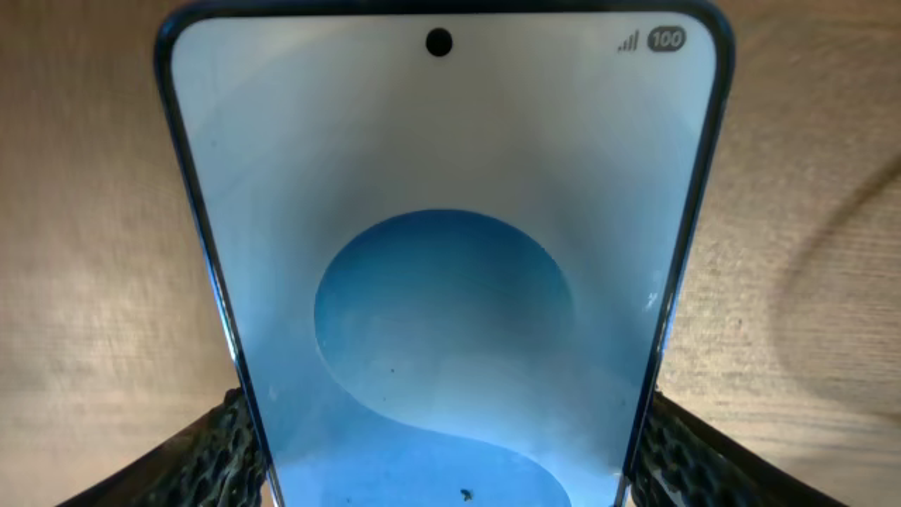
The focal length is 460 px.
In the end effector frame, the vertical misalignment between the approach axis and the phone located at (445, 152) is 0.057 m up.
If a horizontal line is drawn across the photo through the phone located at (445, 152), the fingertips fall below it.
